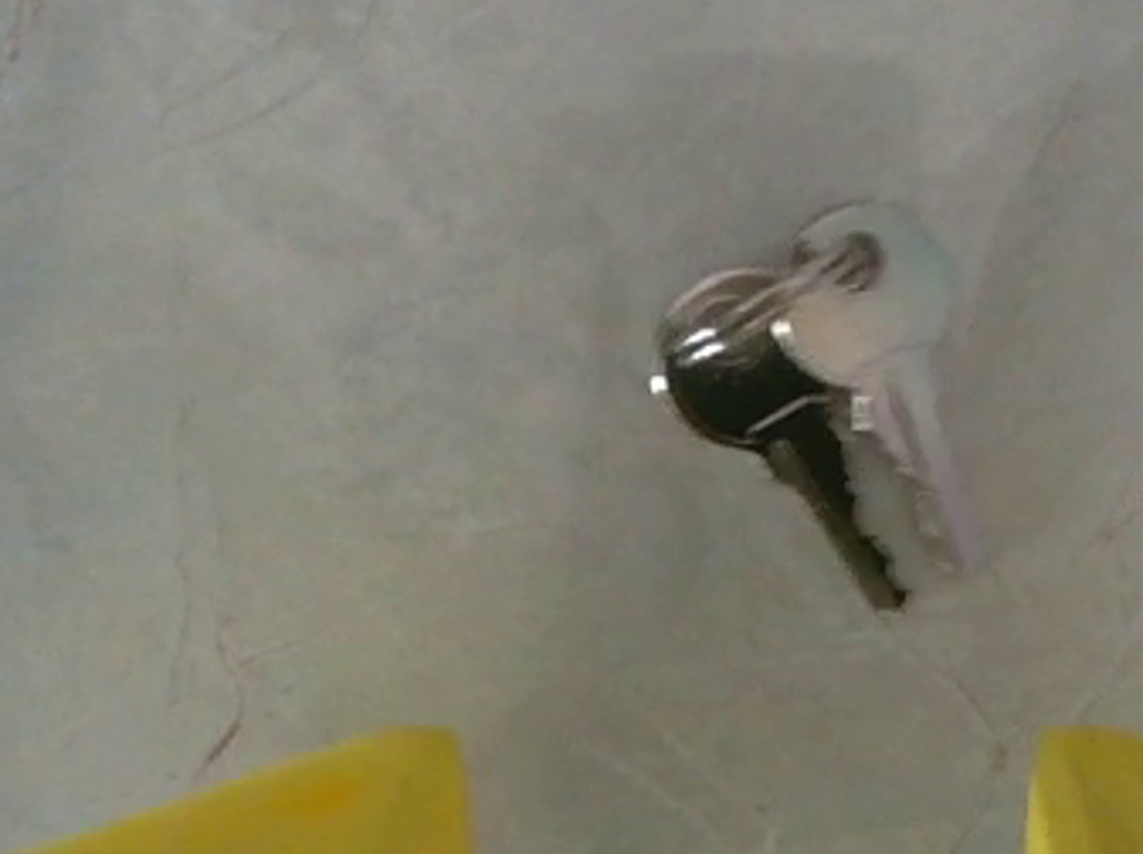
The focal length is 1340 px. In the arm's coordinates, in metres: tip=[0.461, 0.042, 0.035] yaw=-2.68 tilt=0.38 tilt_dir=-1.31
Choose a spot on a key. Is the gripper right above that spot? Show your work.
Key: pixel (832, 367)
Going straight down, the gripper lands at: (732, 714)
Offset right in the image ≈ 0.008 m
Offset up in the image ≈ 0.028 m
Image right, in the arm's axes = (cos(yaw), sin(yaw)) = (cos(-2.68), sin(-2.68)) = (-0.895, -0.445)
Image up, in the arm's axes = (-sin(yaw), cos(yaw)) = (0.445, -0.895)
Move = offset right × image right + offset up × image up = 0.008 × (-0.895, -0.445) + 0.028 × (0.445, -0.895) = (0.005, -0.029) m
Goal = tip + move = (0.461, 0.042) + (0.005, -0.029) = (0.466, 0.013) m
Distance to move = √(0.005² + (-0.029)²) = 0.029 m
Lined up (within 0.02 m)? 0.029 ≥ 0.02, so no
